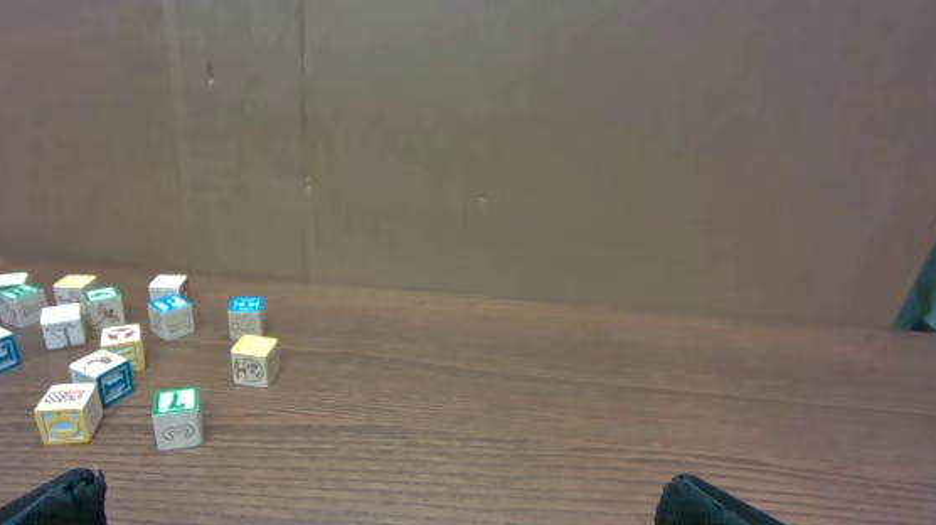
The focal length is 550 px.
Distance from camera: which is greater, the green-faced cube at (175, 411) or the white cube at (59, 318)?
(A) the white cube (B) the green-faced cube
A
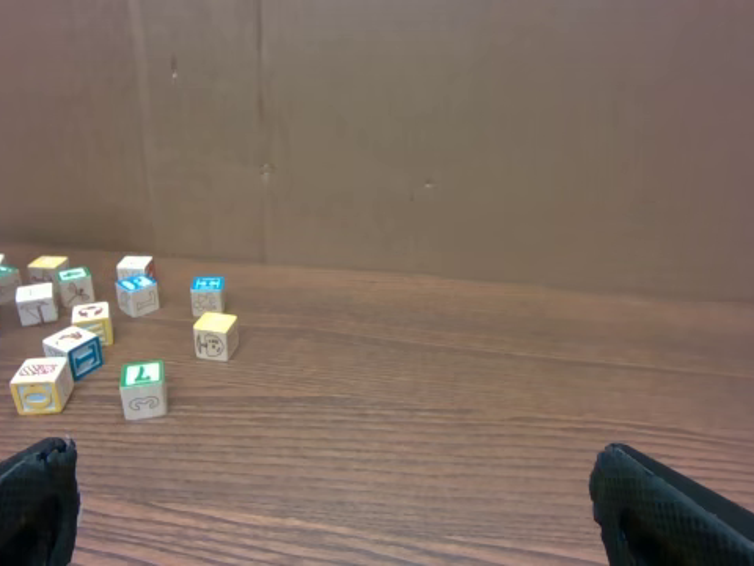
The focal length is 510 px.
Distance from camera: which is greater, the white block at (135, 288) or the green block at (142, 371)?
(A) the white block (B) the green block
A
